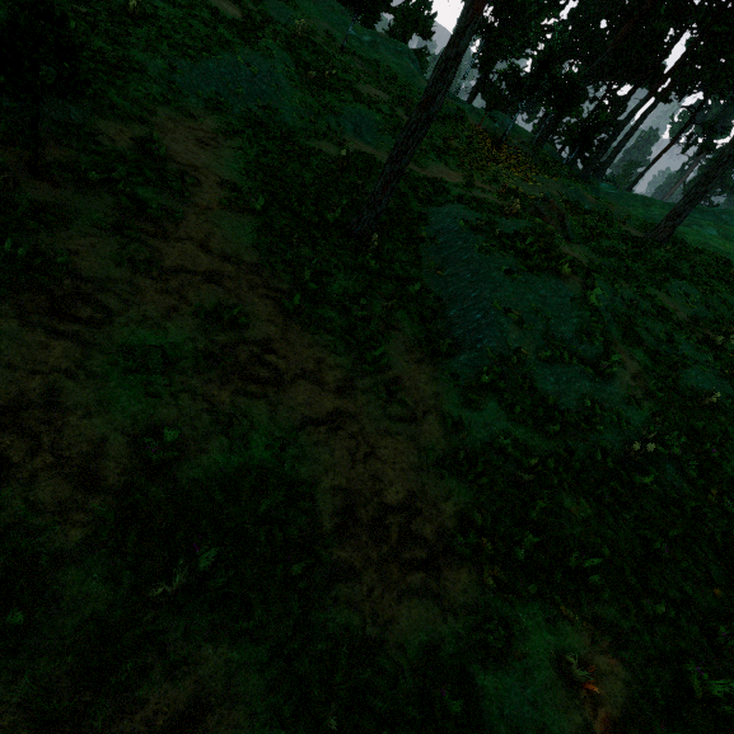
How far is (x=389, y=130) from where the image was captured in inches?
820

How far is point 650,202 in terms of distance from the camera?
136 feet

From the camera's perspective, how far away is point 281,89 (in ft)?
56.3

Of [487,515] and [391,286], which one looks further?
[391,286]

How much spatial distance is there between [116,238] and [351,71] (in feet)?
65.2

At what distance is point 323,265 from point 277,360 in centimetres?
407

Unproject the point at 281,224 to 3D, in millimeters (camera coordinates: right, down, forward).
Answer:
(-2329, -3882, 11343)

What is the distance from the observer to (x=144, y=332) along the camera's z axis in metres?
7.07

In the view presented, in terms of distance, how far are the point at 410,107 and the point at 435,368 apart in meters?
23.6

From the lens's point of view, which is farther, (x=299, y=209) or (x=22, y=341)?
(x=299, y=209)

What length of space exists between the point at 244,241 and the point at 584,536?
399 inches

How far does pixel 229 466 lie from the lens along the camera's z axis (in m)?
6.14

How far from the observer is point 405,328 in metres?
11.0

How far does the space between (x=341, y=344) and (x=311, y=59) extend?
18.6m

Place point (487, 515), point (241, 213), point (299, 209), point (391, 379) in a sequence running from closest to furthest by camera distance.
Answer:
point (487, 515)
point (391, 379)
point (241, 213)
point (299, 209)

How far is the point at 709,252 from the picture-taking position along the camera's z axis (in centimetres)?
2909

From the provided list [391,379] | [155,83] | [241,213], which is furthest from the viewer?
[155,83]

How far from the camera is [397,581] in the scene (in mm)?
6117

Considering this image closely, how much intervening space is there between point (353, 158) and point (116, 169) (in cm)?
848

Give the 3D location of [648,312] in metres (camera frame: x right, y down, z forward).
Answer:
(10.54, -2.02, 15.21)

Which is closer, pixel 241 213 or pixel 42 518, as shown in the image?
pixel 42 518

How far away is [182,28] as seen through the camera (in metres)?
15.3

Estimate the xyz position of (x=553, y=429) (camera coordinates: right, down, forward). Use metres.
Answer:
(4.36, 1.47, 9.39)
